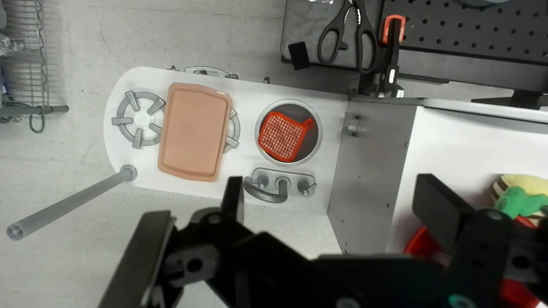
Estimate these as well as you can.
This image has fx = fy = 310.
Input: Could you tell me how far apart the faucet seen at (282, 187) and the red checked mitt seen at (282, 136) really are, in m? Just the number.
Output: 0.137
Input: Longest side of the pink tray — how long, in m? Just the number.
Output: 0.231
Input: Do you know how wide the pink tray is, in m? Just the number.
Output: 0.154
